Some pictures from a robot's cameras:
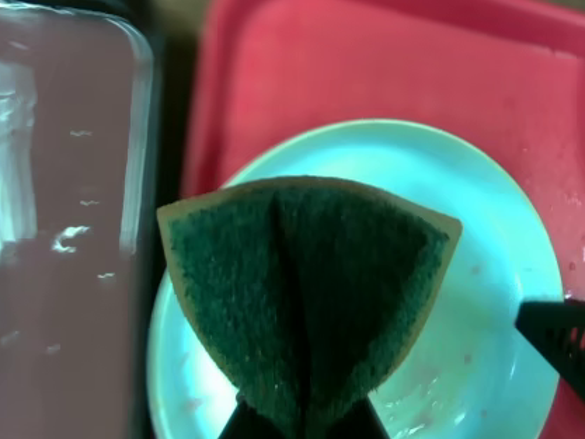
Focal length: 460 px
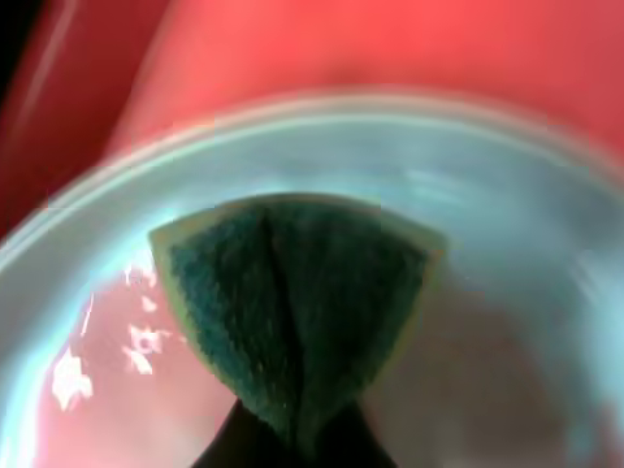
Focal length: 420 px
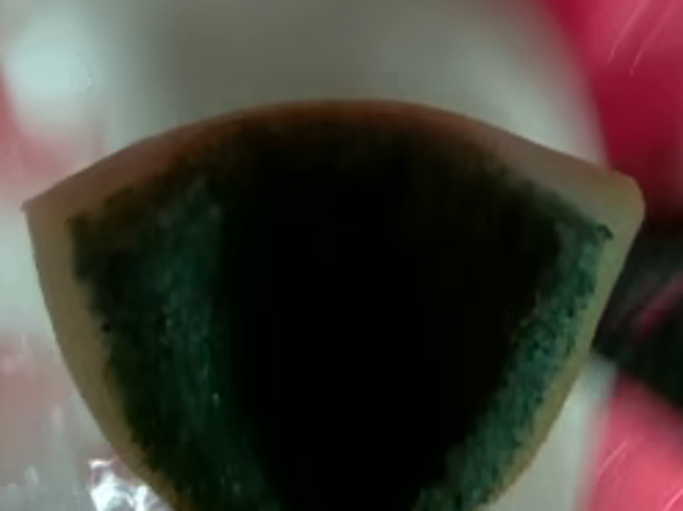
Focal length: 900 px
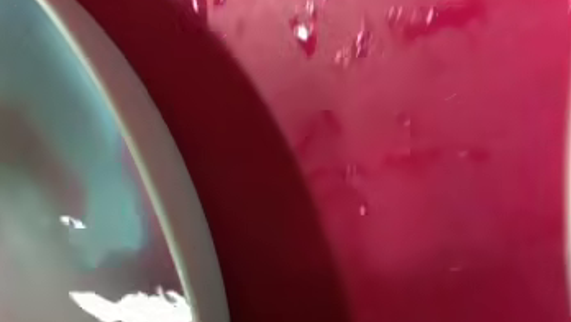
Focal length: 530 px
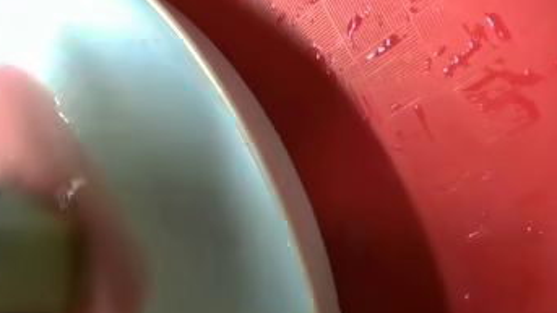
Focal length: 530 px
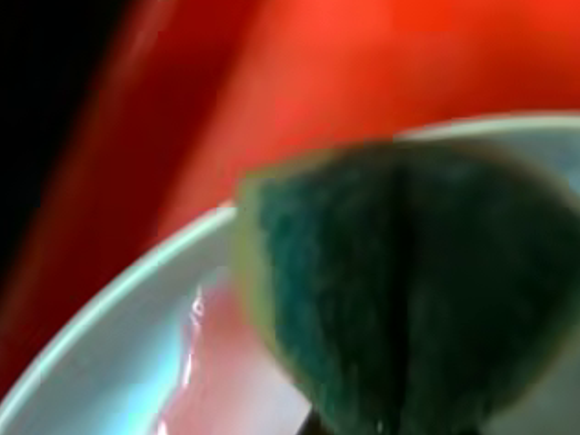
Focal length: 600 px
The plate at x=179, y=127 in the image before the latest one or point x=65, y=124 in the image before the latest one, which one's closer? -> plate at x=179, y=127 in the image before the latest one
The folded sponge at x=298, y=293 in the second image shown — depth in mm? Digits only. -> 78
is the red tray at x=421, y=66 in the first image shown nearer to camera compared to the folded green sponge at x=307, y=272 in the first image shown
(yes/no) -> No.
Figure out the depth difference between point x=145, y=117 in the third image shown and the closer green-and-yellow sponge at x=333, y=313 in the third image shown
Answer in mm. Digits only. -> 43
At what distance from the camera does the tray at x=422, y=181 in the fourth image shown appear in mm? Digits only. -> 77
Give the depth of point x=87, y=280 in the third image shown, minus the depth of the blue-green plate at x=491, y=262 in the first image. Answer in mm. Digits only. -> -149
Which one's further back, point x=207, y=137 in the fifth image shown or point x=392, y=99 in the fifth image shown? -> point x=207, y=137 in the fifth image shown
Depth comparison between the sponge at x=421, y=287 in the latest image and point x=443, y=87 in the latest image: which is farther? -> point x=443, y=87 in the latest image
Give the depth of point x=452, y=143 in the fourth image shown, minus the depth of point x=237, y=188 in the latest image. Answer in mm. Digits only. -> -33
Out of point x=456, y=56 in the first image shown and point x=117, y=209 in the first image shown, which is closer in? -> point x=117, y=209 in the first image shown
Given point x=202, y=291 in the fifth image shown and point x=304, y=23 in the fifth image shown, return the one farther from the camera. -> point x=202, y=291 in the fifth image shown
